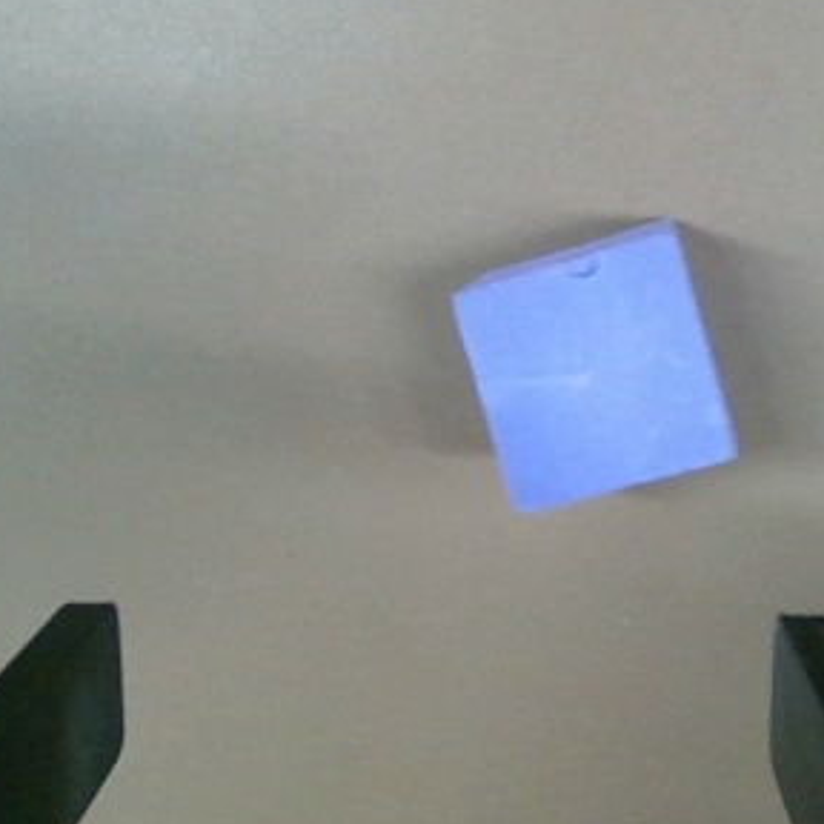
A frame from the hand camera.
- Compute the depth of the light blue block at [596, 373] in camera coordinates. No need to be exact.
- 28 centimetres
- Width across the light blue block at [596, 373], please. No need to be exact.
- 6 centimetres
